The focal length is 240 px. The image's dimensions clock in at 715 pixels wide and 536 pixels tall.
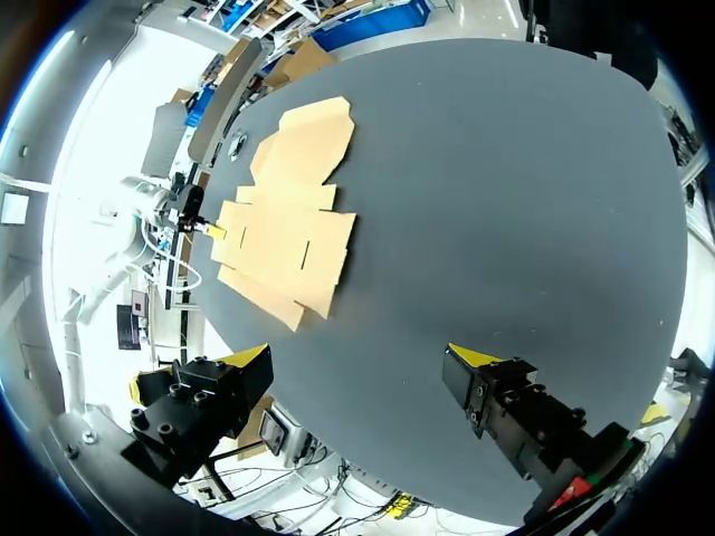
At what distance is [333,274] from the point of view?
30.6 centimetres

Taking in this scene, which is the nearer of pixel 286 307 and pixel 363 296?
pixel 363 296

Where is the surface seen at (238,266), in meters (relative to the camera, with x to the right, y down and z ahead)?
(-0.256, -0.005, 0.450)

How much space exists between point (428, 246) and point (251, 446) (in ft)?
5.316

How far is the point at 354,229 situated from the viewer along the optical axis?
29.9 cm

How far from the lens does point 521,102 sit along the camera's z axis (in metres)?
0.182

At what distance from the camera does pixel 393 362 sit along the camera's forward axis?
0.249m

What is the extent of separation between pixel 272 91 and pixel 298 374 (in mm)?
2533

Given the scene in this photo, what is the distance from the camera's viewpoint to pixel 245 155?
540mm

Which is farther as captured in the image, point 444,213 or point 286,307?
point 286,307

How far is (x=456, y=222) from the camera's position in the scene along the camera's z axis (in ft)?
0.745

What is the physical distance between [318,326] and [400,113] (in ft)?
1.060

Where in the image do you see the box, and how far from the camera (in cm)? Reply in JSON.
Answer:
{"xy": [285, 225], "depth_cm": 37.6}

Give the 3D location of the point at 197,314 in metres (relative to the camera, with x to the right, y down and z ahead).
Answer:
(-2.285, 0.639, 2.689)

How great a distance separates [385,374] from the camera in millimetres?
252

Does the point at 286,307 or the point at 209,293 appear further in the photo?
the point at 209,293

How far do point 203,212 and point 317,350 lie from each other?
0.683m

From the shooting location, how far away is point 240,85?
1.429 metres
